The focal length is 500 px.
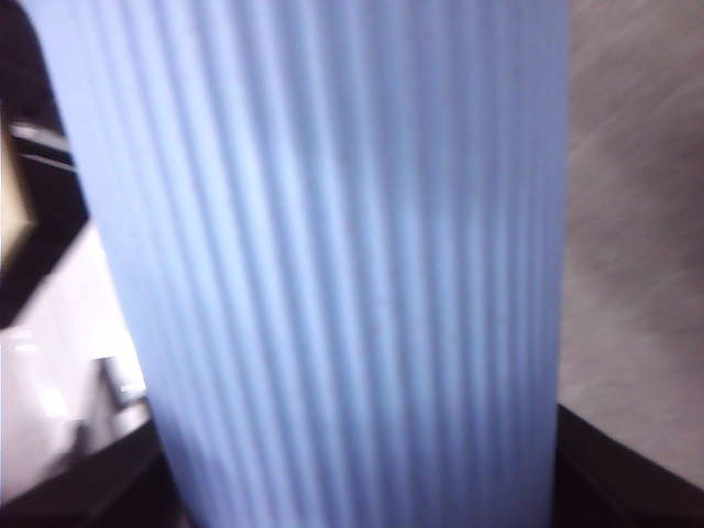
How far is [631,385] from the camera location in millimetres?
257

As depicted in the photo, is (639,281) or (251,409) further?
(639,281)

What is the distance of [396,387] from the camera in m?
0.060

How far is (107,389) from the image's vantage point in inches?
19.26

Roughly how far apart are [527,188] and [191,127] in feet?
0.130

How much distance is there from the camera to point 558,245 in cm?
6.9

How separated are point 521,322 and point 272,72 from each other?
1.69 inches

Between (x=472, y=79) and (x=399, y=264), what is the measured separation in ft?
0.071

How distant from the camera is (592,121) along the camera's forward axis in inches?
11.34

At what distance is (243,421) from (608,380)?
0.822 ft

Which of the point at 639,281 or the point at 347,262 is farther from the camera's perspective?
the point at 639,281

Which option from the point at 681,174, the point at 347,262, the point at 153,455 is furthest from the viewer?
the point at 681,174

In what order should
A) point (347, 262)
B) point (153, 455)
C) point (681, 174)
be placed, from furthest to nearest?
point (681, 174), point (153, 455), point (347, 262)

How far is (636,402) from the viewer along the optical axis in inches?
10.03

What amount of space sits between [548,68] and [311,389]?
0.157 ft

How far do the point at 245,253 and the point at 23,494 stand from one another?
4.8 cm

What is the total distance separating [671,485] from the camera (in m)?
0.072

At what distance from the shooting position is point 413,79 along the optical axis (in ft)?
0.171

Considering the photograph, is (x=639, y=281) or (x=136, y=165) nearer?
(x=136, y=165)

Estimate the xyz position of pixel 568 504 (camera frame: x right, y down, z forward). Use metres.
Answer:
(0.028, 0.033, 0.069)

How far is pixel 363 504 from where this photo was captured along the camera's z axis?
6.4 cm

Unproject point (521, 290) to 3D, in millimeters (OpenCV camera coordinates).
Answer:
(21, 4, 64)

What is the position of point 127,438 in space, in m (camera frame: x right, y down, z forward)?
(-0.041, 0.030, 0.087)
